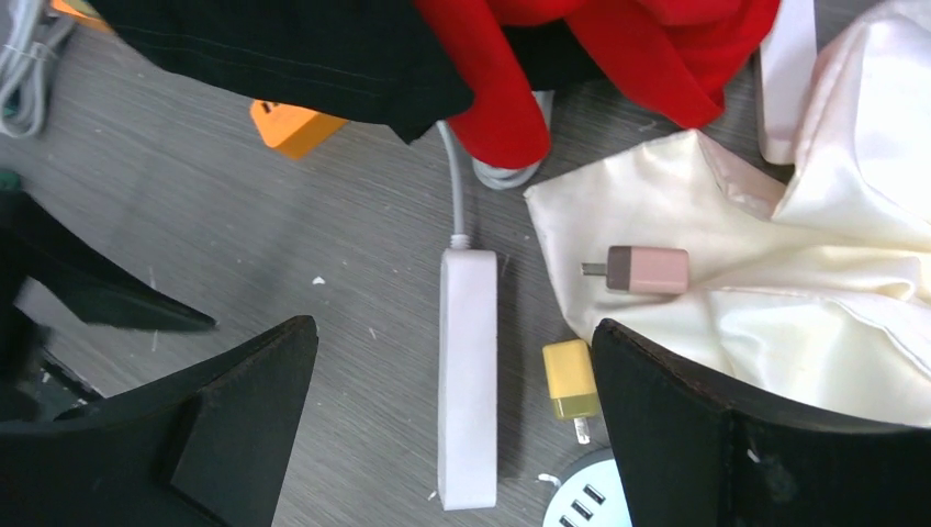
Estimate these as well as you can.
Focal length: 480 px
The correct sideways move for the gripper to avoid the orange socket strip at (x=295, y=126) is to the right.
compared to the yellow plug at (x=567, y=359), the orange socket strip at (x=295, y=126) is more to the left in this shot.
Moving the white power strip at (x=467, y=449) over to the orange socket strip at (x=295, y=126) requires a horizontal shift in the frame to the left.
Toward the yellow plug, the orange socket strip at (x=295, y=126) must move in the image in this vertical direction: down.
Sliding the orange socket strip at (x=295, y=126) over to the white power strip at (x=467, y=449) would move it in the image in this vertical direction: down.
